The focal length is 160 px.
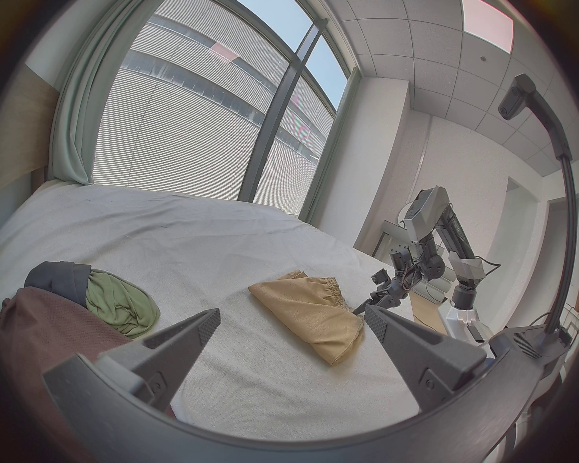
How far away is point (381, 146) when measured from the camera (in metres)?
1.757

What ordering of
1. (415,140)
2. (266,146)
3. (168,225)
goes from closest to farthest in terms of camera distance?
(168,225)
(266,146)
(415,140)

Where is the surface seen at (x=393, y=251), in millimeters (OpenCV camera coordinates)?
(263, 51, 347)

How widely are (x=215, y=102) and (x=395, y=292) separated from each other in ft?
5.132

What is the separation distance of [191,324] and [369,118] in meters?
2.666

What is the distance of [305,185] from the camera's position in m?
2.236

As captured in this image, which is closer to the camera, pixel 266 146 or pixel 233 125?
pixel 233 125

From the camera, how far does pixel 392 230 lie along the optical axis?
212.3 centimetres

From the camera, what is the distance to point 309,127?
1817mm

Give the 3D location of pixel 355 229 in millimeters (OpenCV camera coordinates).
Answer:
(915, -34, 2043)

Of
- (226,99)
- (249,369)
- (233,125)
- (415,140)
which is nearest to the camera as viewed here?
(249,369)

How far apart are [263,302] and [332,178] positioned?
215.4 cm

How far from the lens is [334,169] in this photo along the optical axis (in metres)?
2.108

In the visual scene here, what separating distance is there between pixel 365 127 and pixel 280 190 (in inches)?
60.29

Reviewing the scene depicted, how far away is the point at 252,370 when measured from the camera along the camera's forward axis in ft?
0.614

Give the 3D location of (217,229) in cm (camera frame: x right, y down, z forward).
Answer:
(-30.1, -0.9, 62.3)

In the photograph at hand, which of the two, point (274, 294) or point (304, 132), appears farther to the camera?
point (304, 132)

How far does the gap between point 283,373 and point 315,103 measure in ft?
8.152

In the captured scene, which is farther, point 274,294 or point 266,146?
point 266,146

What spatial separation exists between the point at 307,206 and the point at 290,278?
1.835 meters

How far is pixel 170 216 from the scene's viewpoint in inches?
21.77

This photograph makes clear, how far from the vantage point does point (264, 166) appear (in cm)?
147.5

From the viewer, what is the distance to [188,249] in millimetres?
409
